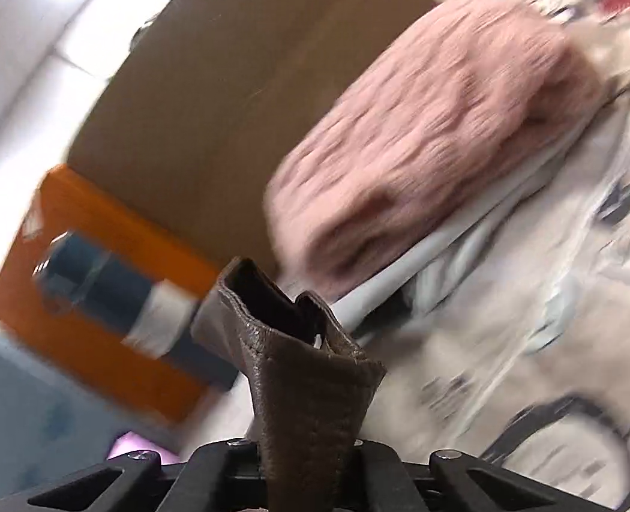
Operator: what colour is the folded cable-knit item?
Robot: It's a soft, dusty pink.
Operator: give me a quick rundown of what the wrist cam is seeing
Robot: A folded knit item sits on top of some folded pale fabric, on a light patterned cloth. Behind it are a brown cardboard-like panel, an orange panel and a dark cylinder with a pale band. A brown, leathery-looking piece sticks up in front, by the black gripper parts at the bottom edge.
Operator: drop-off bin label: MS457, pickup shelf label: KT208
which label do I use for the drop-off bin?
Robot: The drop-off bin label is MS457.
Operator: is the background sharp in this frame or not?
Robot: No, the background is blurry, while the stuff near the gripper at the bottom is much sharper.
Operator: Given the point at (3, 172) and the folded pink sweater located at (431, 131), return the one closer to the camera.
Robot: Between the folded pink sweater located at (431, 131) and the point at (3, 172), the nearer to the camera turns out to be the folded pink sweater located at (431, 131).
